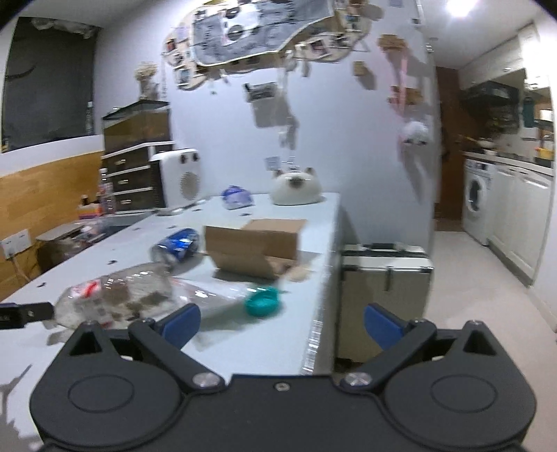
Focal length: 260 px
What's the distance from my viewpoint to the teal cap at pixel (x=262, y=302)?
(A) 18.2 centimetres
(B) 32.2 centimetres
B
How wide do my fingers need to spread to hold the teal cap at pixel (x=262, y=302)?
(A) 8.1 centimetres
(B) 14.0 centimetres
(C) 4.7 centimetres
C
